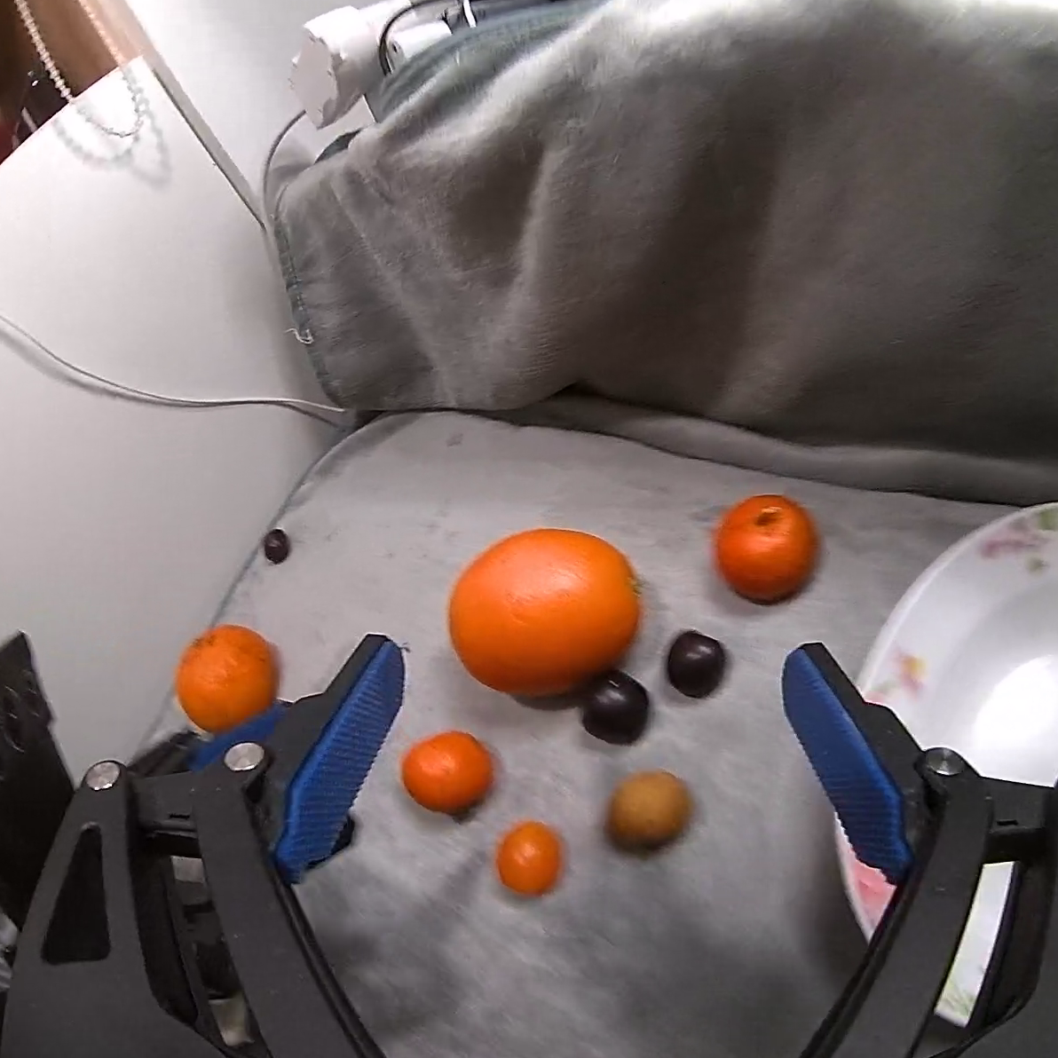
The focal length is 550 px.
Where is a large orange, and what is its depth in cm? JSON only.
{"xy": [542, 610], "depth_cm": 18.5}
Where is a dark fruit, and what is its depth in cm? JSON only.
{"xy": [696, 666], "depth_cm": 18.7}
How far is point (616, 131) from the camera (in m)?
0.153
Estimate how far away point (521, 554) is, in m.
0.198
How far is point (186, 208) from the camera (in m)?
0.280
